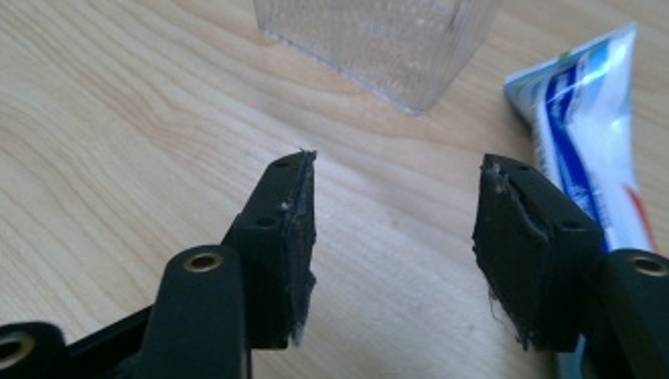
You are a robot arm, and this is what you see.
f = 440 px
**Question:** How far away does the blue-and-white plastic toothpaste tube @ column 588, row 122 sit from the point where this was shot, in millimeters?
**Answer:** It's roughly 165 millimeters from the lens.

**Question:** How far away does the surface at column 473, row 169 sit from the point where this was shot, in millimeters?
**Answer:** It's roughly 187 millimeters from the lens.

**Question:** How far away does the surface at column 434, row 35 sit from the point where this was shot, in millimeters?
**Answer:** It's roughly 161 millimeters from the lens.

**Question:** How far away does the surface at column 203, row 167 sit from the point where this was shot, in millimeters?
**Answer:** It's roughly 181 millimeters from the lens.

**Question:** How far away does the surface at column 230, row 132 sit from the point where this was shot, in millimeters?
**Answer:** It's roughly 190 millimeters from the lens.

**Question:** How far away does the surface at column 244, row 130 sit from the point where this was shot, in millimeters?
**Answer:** It's roughly 191 millimeters from the lens.

